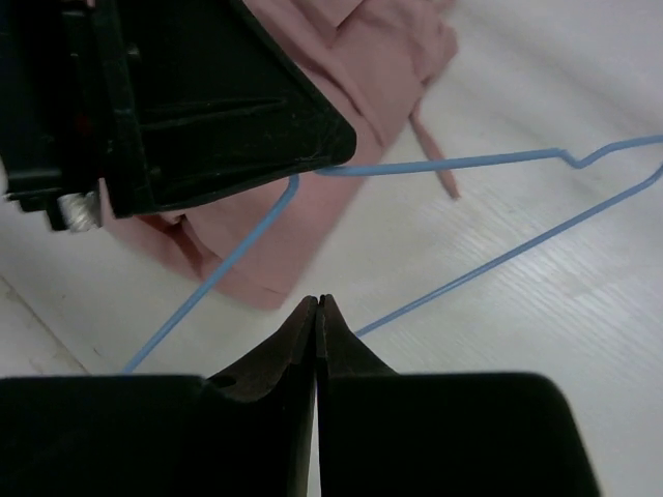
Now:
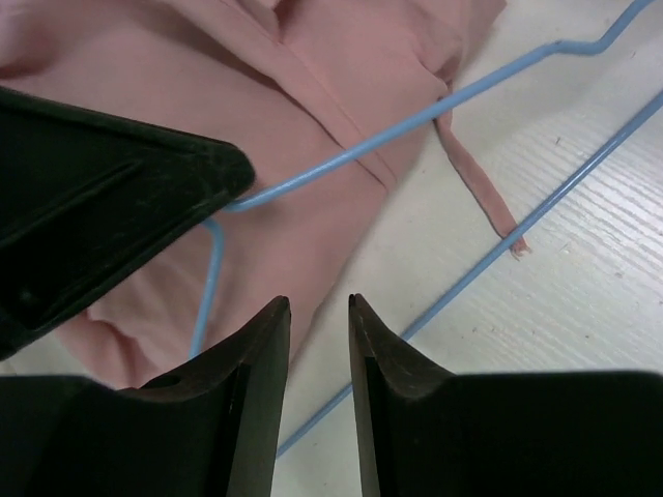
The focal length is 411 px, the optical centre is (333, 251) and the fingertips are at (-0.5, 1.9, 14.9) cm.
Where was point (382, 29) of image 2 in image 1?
[394, 52]
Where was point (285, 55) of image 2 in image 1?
[333, 56]
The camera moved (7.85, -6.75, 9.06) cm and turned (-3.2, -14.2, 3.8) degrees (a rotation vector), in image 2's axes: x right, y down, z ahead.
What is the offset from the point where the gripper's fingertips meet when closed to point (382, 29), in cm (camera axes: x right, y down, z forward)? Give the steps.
In image 1: (394, 52)
Lens distortion: small
Corrected for the turn = (394, 52) rotated by (3.2, 14.2, -3.8) degrees = (492, 0)
Parallax in x = 492 - 382 = 110 px
Pixels from centre = 492 - 333 = 159 px
Depth = (focal length * move right - pixels from centre * move ahead) / parallax = (411 * 7.85 - 159 * 9.06) / 110 = (3226.35 - 1440.54) / 110 = 1785.81 / 110 = 16.2 cm
Right of the camera = (x - centre x) * depth / focal length = (382 - 333) * 16.2 / 411 = 1.9 cm
Down from the camera = (y - centre y) * depth / focal length = (29 - 251) * 16.2 / 411 = -8.8 cm
Offset = (right, down, depth) - fingertips = (1.9, -8.8, 16.2) - (-0.5, 1.9, 14.9) = (2.4, -10.7, 1.3) cm
Is that point where the fingertips would close? no
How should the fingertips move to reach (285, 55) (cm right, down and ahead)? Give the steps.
In image 1: (333, 56)
Lens distortion: small
Corrected for the turn = (333, 56) rotated by (3.2, 14.2, -3.8) degrees = (424, 18)
Parallax in x = 424 - 285 = 139 px
Pixels from centre = 424 - 333 = 91 px
Depth = (focal length * move right - pixels from centre * move ahead) / parallax = (411 * 7.85 - 91 * 9.06) / 139 = (3226.35 - 824.46) / 139 = 2401.89 / 139 = 17.3 cm
Right of the camera = (x - centre x) * depth / focal length = (285 - 333) * 17.3 / 411 = -2.0 cm
Down from the camera = (y - centre y) * depth / focal length = (55 - 251) * 17.3 / 411 = -8.3 cm
Offset = (right, down, depth) - fingertips = (-2.0, -8.3, 17.3) - (-0.5, 1.9, 14.9) = (-1.5, -10.2, 2.4) cm
Is that point where the fingertips would close? no
